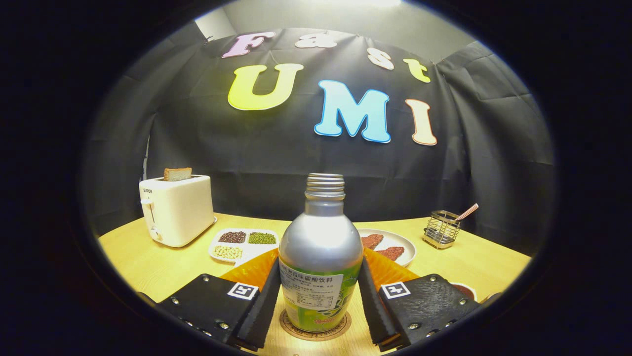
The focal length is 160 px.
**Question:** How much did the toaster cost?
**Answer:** The photo can't tell me what the toaster cost.

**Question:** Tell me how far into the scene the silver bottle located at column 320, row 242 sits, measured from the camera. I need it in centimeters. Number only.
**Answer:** 9.1

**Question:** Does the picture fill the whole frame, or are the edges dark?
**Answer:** The edges are dark, with the scene showing inside a rounded fisheye view.

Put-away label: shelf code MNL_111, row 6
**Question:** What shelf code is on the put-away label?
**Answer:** MNL_111

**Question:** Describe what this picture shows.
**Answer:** A gripper is around a silver metal bottle on a wooden table, with a white toaster, dishes of food and a wire basket behind it, and colourful letters on a black curtain.

